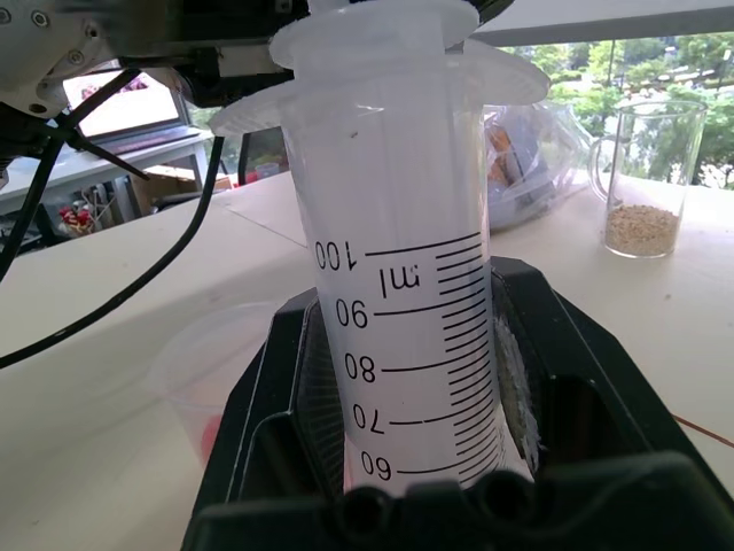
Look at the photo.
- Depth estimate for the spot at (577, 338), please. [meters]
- 0.064 metres
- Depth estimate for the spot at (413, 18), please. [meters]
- 0.068 metres
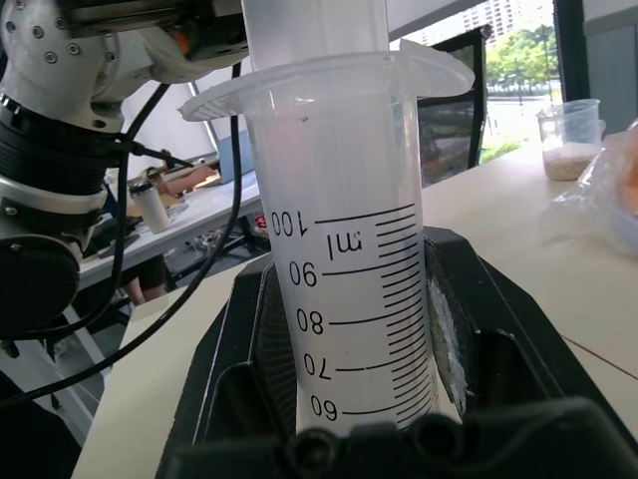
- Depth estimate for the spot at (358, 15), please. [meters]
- 0.070 metres
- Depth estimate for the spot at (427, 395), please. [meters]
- 0.084 metres
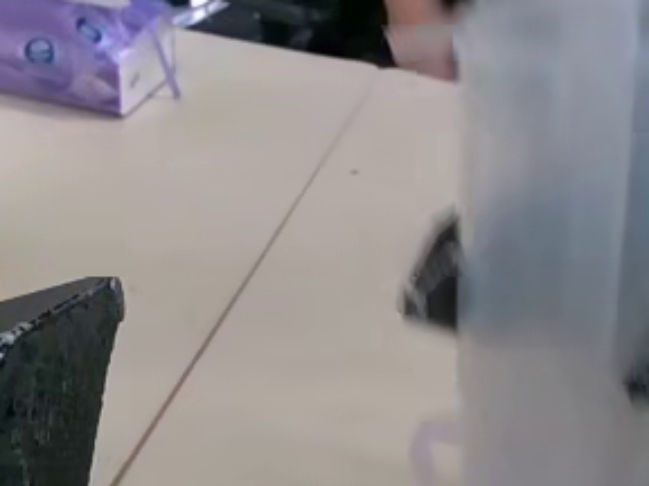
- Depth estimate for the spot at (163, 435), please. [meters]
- 0.400 metres
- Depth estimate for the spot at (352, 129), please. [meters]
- 0.671 metres
